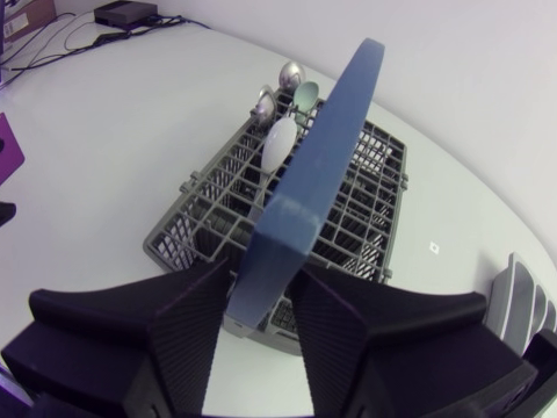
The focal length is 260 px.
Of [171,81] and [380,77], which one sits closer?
[171,81]

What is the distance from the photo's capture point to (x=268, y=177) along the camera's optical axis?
0.193m

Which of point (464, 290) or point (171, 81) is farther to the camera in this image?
point (171, 81)

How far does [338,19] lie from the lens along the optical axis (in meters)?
0.422

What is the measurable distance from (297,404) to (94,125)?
46.9cm

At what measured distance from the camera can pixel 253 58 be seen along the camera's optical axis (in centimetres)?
51.2

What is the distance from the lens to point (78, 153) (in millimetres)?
300

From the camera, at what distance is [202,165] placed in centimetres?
33.3

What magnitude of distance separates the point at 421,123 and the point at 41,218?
69.6 cm

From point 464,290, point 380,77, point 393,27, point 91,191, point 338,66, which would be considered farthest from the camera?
point 338,66

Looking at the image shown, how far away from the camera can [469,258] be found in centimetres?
34.2

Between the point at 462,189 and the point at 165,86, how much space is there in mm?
597

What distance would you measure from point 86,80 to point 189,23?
0.365 m

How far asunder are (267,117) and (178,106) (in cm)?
25.3

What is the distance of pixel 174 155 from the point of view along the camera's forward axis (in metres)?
0.333

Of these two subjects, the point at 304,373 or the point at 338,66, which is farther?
the point at 338,66

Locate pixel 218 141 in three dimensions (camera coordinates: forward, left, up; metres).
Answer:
(0.361, 0.085, 0.097)

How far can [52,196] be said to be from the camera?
258 mm

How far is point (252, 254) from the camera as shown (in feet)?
0.251

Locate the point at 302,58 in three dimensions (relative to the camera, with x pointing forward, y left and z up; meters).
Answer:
(0.536, -0.059, 0.344)

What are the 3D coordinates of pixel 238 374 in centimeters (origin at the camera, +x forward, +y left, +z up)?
(21.5, 3.5, -15.9)

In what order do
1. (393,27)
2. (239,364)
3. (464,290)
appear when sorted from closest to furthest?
(239,364) < (464,290) < (393,27)

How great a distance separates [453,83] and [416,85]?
0.082 m
